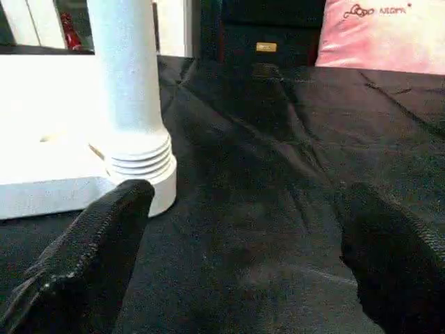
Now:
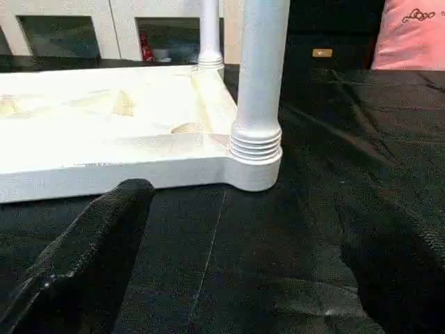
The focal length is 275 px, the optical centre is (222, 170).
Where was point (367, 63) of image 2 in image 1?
[311, 60]
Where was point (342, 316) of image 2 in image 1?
out of view
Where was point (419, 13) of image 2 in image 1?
[359, 9]
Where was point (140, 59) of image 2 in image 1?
[64, 47]
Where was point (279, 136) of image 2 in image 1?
[165, 148]
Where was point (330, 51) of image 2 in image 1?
[274, 45]
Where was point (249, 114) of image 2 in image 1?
[119, 121]
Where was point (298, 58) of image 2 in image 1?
[242, 51]
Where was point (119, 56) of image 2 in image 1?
[38, 42]
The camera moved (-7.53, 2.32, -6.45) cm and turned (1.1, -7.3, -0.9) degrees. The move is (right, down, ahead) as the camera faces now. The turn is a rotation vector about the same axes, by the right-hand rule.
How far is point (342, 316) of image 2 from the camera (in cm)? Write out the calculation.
Match in image 1: out of view, so can't triangulate
Estimated depth ~ 18.5 cm
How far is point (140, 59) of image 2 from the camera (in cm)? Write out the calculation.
Match in image 1: (64, 47)
Lens distortion: small
Without the rotation = (64, 47) rotated by (-1.1, 7.3, 0.9) degrees = (110, 58)
Shift in x = 110 - 140 = -30 px
Pixels from centre = 110 - 222 = -112 px
Depth = (focal length * move right - pixels from centre * move ahead) / shift = (275 * (-7.53) - (-112) * (-6.45)) / (-30) = (-2070.75 - 722.4) / (-30) = -2793.15 / (-30) = 93.1 cm
